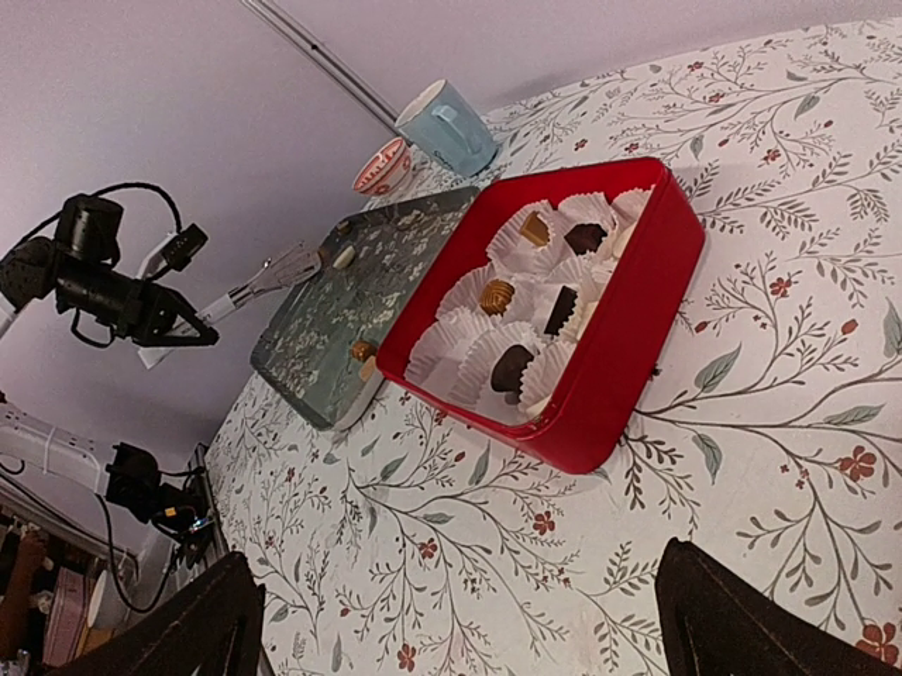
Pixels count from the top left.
### Is the gripper going to be short of the flowery cloth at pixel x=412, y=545 even after moving 200 mm in the direction it points?
[A] No
[B] Yes
[A]

### I need the approach-axis distance from the fingertips to the box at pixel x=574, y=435.
[A] 51 mm
[B] 78 mm
[C] 119 mm
[D] 33 mm
[C]

### Work out how far left or right the box is from the claw.
[A] left by 57 mm
[B] right by 57 mm
[B]

### Is the flowery cloth leftward or rightward of the gripper?
[A] right
[B] left
[B]

